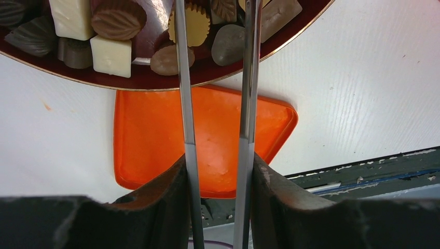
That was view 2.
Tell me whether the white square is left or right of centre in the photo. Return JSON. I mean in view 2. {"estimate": "left"}
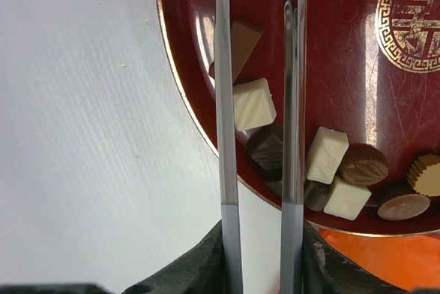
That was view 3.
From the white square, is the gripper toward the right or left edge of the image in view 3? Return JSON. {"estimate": "left"}
